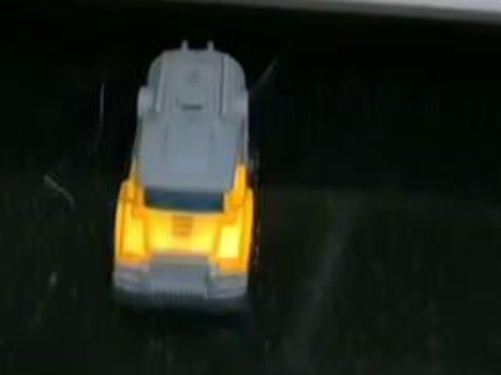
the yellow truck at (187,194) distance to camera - 23.2 centimetres
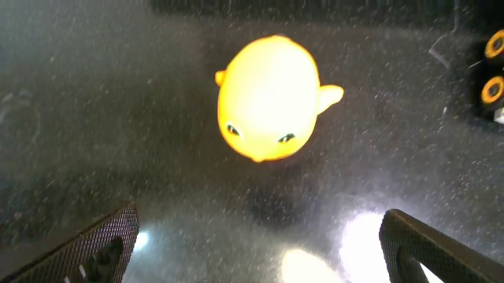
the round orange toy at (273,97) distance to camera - 12.8 centimetres
